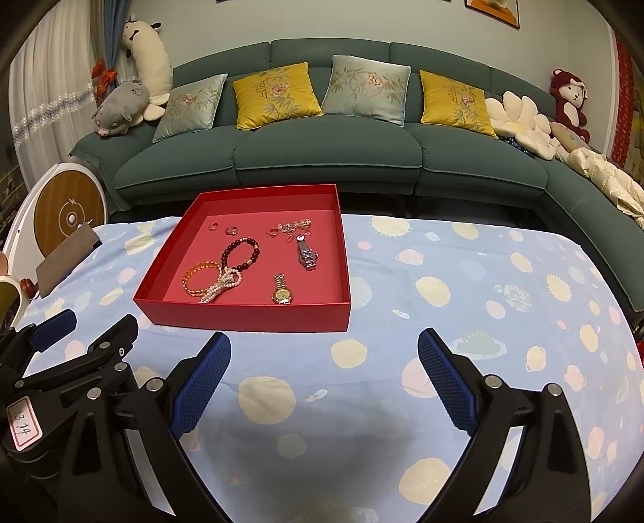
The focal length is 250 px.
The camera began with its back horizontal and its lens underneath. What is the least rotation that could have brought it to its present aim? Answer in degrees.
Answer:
roughly 47°
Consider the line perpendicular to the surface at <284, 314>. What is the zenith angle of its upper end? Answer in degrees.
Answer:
roughly 90°
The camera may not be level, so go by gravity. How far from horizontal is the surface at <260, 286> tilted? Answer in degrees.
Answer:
roughly 2°
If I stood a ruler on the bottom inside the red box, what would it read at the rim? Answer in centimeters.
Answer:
roughly 4.6 cm
